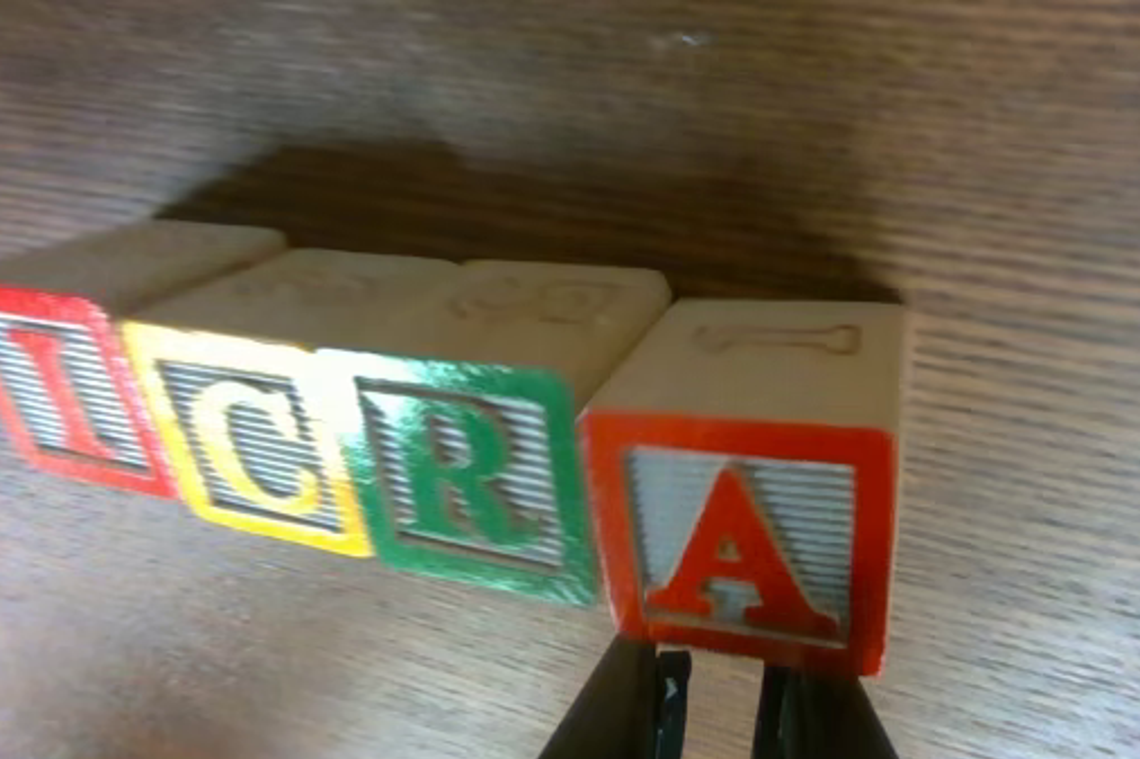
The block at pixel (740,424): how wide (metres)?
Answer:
0.029 metres
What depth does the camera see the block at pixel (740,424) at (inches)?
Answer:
2.6 inches
